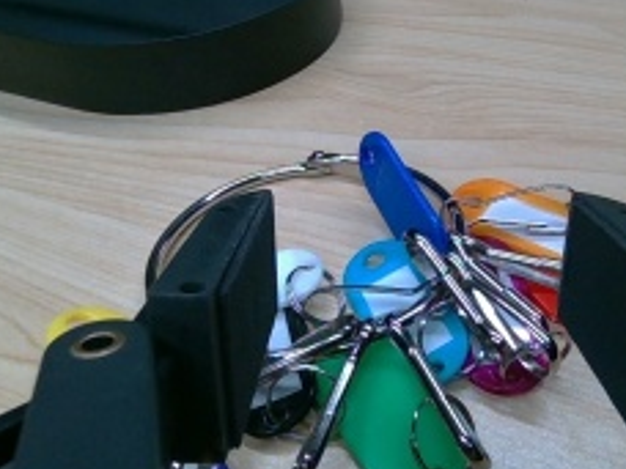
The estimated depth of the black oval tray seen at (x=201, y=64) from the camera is 22.5 centimetres.
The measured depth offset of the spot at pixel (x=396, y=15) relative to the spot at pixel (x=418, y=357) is 15.3 centimetres.
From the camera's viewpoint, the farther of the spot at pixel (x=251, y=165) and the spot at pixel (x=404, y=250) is the spot at pixel (x=251, y=165).
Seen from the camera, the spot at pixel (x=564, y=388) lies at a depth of 13.5 centimetres.
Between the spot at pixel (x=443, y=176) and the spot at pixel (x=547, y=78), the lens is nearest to the spot at pixel (x=443, y=176).
